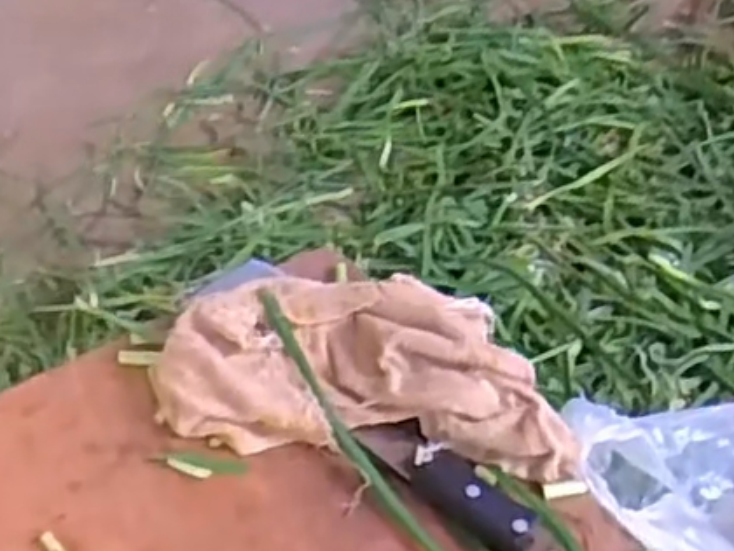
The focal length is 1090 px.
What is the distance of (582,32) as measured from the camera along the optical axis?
170.9cm

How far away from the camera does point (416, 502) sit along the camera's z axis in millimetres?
579

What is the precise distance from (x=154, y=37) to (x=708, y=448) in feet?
3.636

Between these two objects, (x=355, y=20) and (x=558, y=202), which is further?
(x=355, y=20)

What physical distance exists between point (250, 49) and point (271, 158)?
0.305m

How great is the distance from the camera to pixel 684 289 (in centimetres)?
118.7

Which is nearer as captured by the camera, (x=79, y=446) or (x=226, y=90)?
(x=79, y=446)

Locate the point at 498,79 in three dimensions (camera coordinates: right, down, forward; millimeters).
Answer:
(184, -273, 1526)

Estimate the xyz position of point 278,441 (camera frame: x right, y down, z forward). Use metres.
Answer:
(-0.049, 0.093, 0.606)

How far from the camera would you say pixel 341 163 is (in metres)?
1.442

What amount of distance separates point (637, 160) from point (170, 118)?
65.5 cm

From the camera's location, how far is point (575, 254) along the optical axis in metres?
1.207

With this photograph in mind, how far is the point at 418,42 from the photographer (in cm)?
163.8

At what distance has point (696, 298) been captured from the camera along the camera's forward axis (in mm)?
1179

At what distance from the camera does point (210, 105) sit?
5.178ft

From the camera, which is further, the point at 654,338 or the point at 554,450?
the point at 654,338

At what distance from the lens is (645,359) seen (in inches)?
42.65

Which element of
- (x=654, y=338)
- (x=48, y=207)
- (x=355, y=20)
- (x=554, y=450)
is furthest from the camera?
(x=355, y=20)

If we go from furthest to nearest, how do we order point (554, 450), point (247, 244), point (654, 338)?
point (247, 244), point (654, 338), point (554, 450)

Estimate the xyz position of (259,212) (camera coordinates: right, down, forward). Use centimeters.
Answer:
(-13.3, -7.8, 134.3)

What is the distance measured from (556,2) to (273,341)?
1277 mm

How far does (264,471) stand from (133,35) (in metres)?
1.279

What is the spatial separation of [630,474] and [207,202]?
0.681 meters
